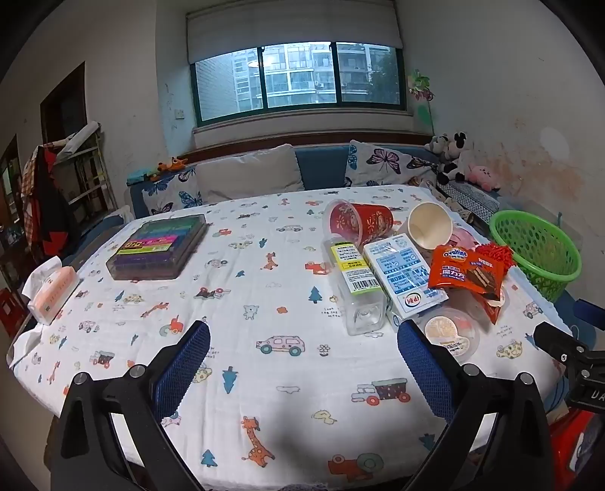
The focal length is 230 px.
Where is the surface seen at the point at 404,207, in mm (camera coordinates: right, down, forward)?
(263, -129, 548)

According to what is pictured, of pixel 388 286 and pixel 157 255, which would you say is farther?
pixel 157 255

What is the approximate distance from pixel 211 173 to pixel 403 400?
1355 mm

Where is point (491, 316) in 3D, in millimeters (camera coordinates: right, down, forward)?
(210, 65, 188)

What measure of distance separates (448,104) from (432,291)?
1765 mm

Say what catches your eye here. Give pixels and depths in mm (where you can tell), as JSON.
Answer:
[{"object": "tablecloth", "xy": [265, 287], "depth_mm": 340}, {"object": "tissue pack", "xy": [51, 291]}, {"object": "clear bottle", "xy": [354, 283]}, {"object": "red cup", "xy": [359, 223], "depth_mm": 345}]

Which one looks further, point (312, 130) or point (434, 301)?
point (312, 130)

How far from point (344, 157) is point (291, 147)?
32.7 centimetres

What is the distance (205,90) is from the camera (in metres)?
1.693

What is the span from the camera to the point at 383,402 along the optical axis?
0.584 feet

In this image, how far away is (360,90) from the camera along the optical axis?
5.773 feet

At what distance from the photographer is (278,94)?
1.792 m

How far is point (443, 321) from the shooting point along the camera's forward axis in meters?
0.215

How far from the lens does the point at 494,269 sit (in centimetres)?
22.6

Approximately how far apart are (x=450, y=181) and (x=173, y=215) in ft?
4.933

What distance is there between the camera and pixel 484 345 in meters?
0.200

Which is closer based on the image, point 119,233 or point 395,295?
point 395,295

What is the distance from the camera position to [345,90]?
1.769 metres
